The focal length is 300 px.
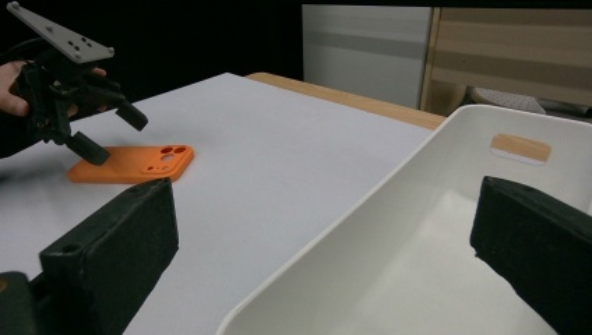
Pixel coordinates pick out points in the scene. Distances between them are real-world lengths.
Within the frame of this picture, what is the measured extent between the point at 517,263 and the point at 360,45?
1.655 metres

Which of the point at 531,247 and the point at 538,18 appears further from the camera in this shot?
the point at 538,18

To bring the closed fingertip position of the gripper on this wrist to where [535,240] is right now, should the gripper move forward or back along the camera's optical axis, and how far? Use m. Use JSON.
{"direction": "back", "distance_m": 0.039}

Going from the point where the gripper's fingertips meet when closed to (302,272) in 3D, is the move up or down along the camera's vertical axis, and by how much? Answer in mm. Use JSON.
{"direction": "down", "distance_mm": 44}

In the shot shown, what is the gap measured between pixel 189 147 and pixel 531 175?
37.9cm

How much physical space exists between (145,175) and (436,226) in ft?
1.062

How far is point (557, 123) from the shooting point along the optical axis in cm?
22.5

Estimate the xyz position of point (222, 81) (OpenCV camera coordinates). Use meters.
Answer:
(-0.167, -0.197, 0.697)

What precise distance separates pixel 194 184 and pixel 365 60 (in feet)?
4.763

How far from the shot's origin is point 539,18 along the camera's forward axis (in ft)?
3.517

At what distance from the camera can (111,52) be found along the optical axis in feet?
1.211

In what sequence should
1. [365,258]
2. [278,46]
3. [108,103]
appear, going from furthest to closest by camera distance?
[278,46] → [108,103] → [365,258]

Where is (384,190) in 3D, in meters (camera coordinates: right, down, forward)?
(0.054, 0.014, 0.183)

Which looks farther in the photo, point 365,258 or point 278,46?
point 278,46

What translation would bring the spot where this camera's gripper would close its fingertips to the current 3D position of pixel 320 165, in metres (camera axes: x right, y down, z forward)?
(0.022, -0.009, 0.259)

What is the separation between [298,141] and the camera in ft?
1.395

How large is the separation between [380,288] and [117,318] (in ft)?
0.650

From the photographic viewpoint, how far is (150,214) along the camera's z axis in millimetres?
75

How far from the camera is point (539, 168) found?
248 mm

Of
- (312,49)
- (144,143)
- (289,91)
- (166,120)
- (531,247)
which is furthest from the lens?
(312,49)

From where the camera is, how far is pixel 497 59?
47.64 inches

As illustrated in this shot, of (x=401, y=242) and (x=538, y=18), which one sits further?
(x=538, y=18)

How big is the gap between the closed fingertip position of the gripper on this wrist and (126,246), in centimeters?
6.6

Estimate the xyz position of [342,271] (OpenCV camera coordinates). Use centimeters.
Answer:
(2.8, 6.1, 17.8)

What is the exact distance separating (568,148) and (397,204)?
144 millimetres

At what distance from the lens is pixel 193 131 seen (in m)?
0.483

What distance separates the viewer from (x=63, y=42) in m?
0.319
